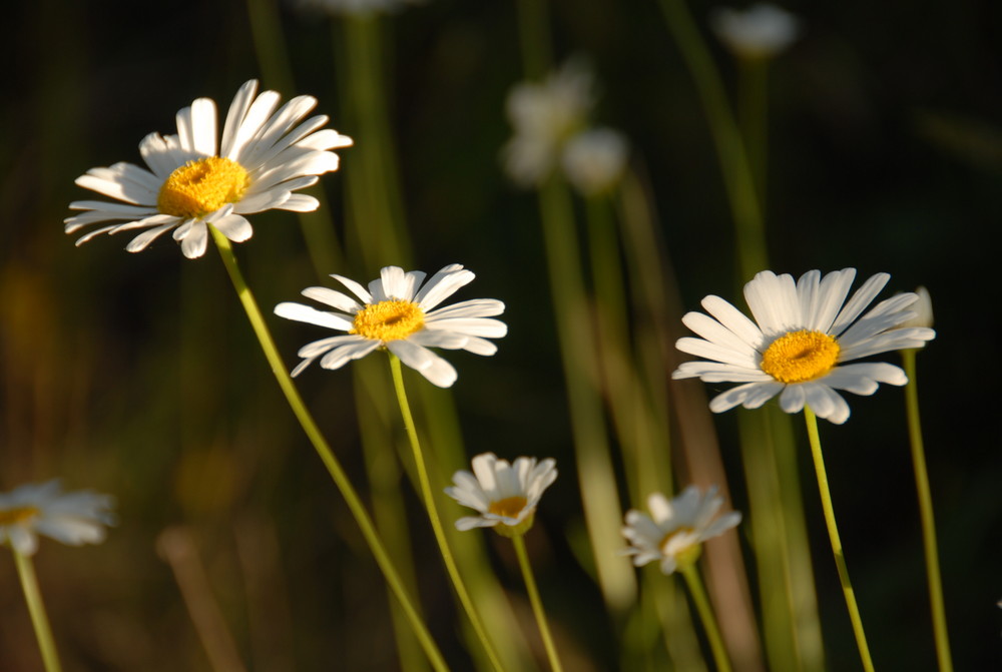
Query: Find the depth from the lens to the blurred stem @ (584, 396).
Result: Roughly 12.6in.
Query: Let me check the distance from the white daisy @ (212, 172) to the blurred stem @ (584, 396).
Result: Around 5.5in.
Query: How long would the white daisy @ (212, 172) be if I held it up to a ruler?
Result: I'd put the white daisy @ (212, 172) at 1.7in.
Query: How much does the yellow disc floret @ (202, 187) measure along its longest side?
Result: Best guess, 0.6in.
